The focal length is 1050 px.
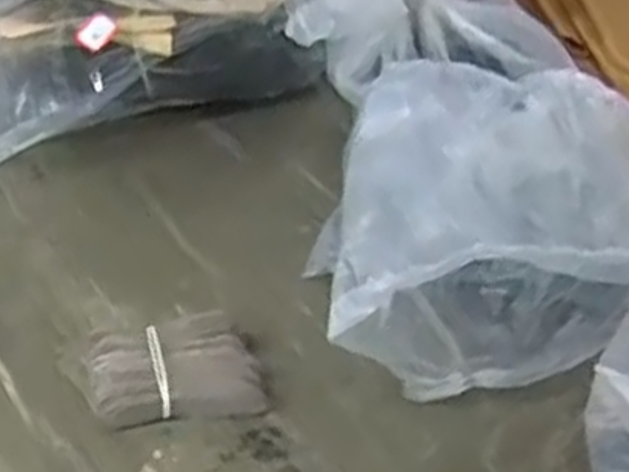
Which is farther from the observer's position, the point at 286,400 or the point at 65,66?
the point at 65,66

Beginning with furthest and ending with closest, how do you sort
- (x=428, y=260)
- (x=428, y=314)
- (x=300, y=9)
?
(x=300, y=9) > (x=428, y=314) > (x=428, y=260)

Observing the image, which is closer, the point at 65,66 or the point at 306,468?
the point at 306,468

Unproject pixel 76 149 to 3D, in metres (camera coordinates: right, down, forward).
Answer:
(-0.172, -0.062, 0.756)

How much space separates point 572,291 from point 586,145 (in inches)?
3.41

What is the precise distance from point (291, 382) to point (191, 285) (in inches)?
4.16

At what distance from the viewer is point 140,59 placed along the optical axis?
73.2cm

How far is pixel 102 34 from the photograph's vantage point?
0.704 m

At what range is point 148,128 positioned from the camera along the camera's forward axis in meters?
0.798

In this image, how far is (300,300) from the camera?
638 mm

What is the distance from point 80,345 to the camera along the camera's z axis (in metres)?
0.595

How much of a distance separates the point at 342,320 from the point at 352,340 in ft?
0.069

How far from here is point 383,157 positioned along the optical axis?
56.1 centimetres

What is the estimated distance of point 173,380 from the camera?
0.563 metres

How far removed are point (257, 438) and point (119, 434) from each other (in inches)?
2.90

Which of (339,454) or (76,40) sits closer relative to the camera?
(339,454)

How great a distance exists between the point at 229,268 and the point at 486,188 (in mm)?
178

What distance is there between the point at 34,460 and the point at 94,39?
29.9cm

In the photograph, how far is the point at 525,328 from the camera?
62.2cm

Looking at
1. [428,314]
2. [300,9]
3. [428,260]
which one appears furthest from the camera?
[300,9]

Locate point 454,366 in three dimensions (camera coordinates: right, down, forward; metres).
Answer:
(0.076, 0.071, 0.575)

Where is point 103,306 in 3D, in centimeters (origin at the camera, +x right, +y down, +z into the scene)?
(-12.6, 4.2, 62.5)

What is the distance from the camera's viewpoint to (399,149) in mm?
561
